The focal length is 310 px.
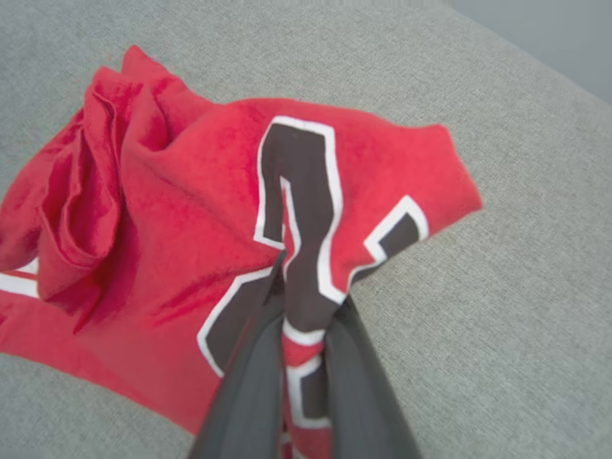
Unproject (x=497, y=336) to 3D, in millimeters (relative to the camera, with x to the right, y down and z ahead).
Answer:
(96, 54, 160)

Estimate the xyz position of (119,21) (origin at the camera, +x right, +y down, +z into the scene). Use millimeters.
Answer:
(-140, -156, 224)

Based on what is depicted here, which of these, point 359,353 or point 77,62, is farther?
point 77,62

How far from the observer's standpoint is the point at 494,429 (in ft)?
0.483

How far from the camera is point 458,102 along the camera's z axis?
20.9cm

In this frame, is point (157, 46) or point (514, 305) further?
point (157, 46)

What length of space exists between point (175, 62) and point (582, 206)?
27.5 cm

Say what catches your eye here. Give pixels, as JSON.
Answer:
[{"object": "black numbers", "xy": [301, 293]}]

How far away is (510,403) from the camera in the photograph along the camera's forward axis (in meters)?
0.151

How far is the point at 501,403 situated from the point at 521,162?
0.137 meters

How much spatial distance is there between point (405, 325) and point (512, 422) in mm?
65

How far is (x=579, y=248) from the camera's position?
180mm

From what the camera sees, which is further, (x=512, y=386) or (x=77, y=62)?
(x=77, y=62)

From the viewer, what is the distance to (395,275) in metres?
0.166

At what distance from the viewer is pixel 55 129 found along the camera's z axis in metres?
0.193

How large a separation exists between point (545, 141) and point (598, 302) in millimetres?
102

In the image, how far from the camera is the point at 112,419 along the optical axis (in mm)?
147

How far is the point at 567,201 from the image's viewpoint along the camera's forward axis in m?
0.190
